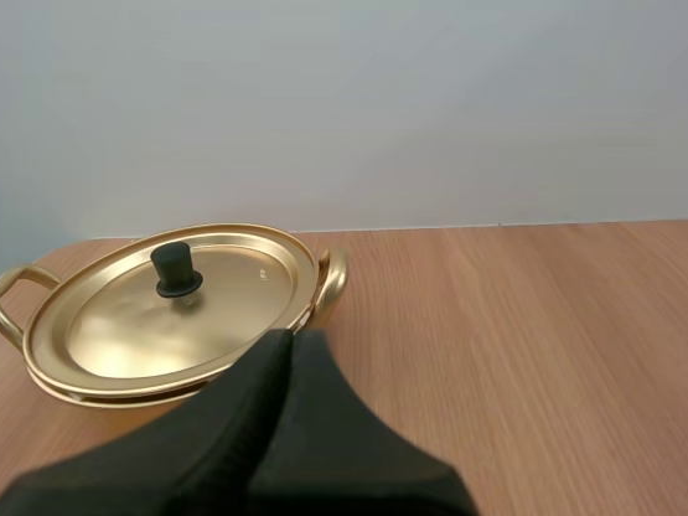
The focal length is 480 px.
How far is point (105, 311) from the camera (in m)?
0.282
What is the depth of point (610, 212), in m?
0.488
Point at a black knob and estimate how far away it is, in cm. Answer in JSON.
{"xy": [175, 269], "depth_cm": 27.2}
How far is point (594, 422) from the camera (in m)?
0.276
